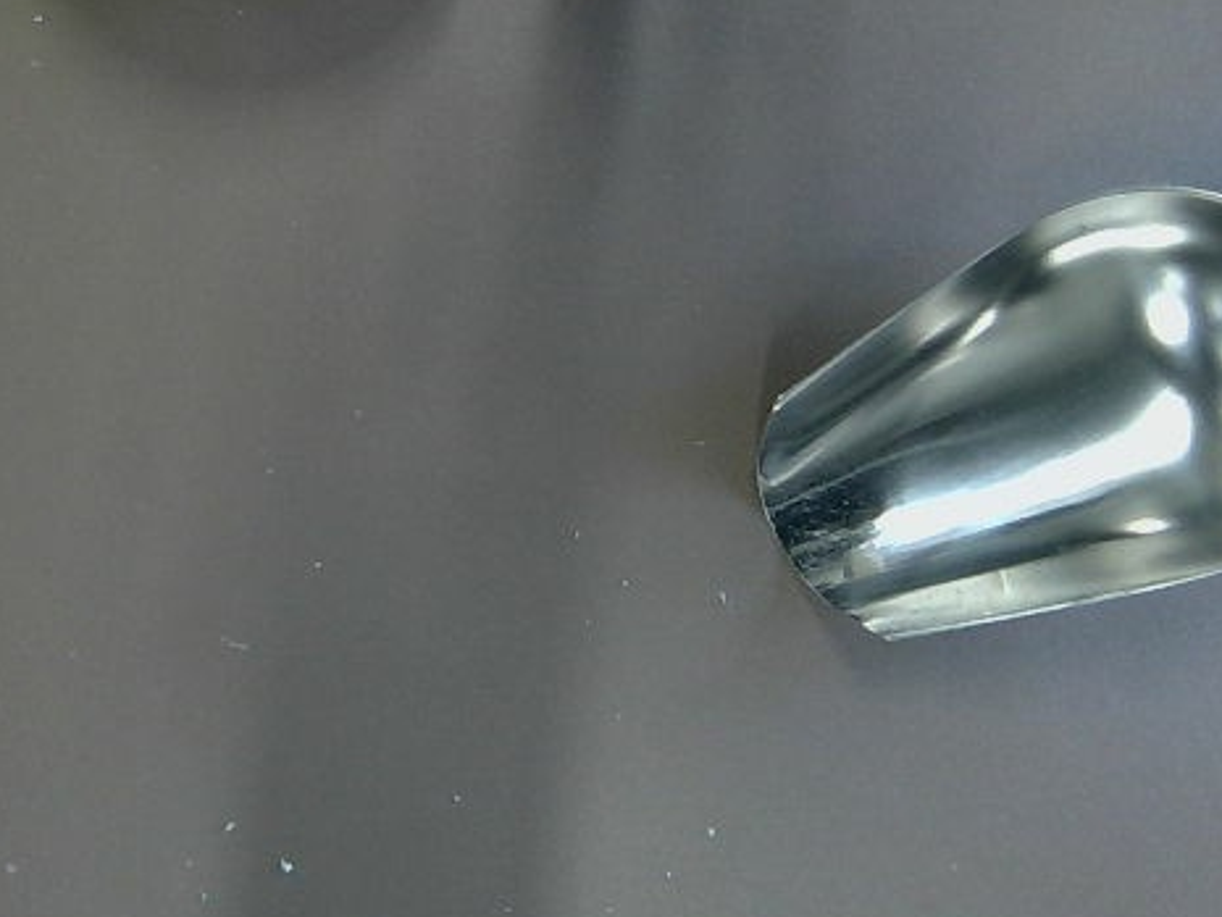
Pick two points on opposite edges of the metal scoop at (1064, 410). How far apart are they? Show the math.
Real span ≈ 10.3 cm
Endpoints: (1028, 230), (1103, 601)
Span in pixels = √((1103 − 1028)² + (601 − 230)²) = 379 px
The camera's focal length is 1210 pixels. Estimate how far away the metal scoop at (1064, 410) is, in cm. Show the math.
Depth = focal length × real span ÷ span in pixels = 1210 × 10.3 ÷ 379 = 32.9 cm
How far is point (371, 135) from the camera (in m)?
0.370
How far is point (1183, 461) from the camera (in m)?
0.322
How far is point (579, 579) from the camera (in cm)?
34.8
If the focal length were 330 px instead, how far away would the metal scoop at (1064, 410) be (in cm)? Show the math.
Depth = focal length × real span ÷ span in pixels = 330 × 10.3 ÷ 379 = 9.0 cm
